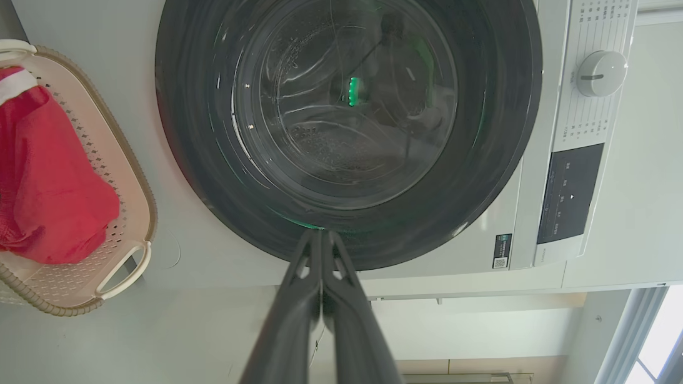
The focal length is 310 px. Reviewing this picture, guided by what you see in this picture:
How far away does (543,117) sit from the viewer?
417mm

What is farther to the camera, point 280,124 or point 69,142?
point 280,124

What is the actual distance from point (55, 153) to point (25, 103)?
0.076 metres

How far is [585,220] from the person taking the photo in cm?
49.0

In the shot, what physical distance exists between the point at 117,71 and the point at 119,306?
442mm

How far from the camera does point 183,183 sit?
1.509ft

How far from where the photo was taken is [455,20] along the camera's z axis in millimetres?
373

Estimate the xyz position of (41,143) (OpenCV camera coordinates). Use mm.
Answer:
(-340, -56, 317)

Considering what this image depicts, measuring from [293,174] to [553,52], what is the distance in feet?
1.251

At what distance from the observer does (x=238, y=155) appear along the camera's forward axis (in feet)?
1.399

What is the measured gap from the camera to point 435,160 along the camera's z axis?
435 millimetres

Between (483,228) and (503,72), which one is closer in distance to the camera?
(503,72)

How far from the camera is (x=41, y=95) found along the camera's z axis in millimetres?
343

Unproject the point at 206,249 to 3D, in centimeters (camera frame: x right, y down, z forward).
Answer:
(-23.3, 10.0, 50.8)

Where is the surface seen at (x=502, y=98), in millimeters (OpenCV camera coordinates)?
(187, -109, 362)

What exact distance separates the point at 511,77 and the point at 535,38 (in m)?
0.045

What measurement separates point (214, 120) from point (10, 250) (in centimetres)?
29.6

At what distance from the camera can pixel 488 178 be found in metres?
0.391

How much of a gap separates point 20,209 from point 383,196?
1.463ft

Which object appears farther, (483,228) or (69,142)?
(483,228)

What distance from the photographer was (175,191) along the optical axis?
46.7 cm
